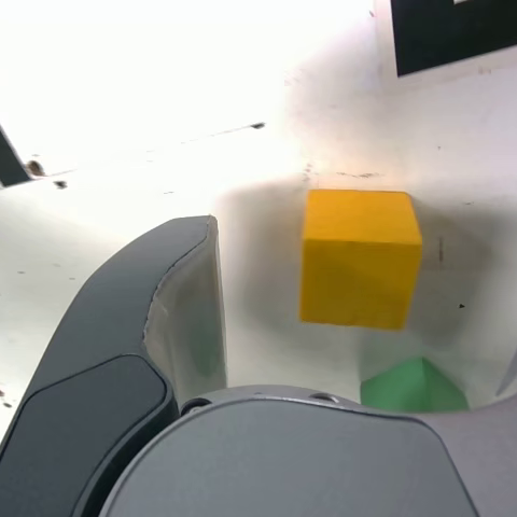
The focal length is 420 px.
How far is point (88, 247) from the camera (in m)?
0.226
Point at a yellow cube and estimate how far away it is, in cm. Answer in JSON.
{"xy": [360, 259], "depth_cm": 14.3}
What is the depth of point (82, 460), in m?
0.060
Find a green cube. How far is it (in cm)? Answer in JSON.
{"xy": [415, 388], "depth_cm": 20.9}
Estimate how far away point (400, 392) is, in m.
0.214
